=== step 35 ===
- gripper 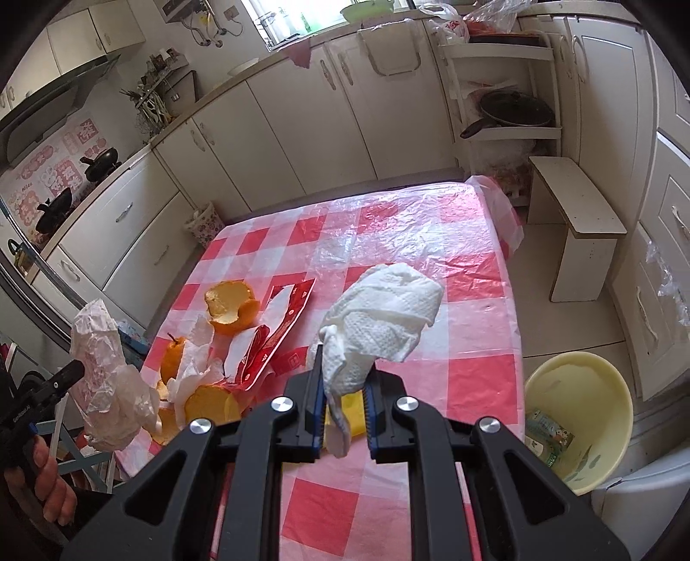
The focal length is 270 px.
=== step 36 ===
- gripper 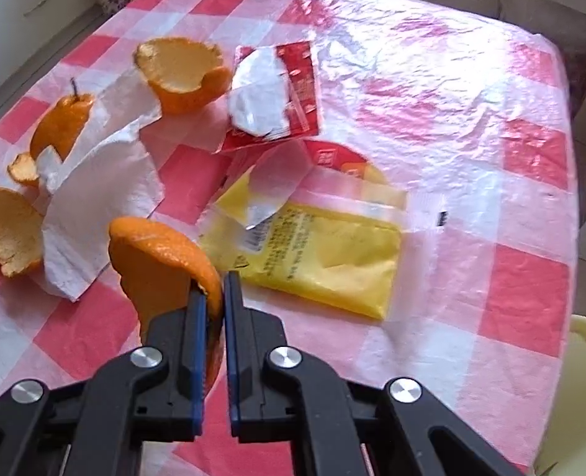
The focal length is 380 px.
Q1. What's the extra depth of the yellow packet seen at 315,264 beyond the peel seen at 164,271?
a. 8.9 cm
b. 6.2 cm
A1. a

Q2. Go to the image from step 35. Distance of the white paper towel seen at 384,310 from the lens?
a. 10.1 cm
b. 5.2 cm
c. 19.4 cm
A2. a

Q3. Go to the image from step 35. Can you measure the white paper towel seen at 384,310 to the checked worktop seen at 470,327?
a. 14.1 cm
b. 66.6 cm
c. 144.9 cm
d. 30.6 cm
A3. a

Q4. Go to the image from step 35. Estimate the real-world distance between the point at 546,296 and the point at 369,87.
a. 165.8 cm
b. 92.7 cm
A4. b

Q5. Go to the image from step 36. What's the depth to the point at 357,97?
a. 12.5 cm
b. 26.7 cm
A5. b

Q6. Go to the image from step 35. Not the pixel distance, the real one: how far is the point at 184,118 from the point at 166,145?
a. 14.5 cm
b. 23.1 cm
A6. b

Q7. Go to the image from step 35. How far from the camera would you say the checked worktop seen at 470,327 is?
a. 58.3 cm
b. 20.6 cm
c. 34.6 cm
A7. b

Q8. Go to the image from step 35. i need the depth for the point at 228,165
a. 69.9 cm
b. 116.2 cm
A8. b

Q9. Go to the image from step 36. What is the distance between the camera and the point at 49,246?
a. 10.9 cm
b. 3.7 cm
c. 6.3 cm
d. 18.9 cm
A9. d

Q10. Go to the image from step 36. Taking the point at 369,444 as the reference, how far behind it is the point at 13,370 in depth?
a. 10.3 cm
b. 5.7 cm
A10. a

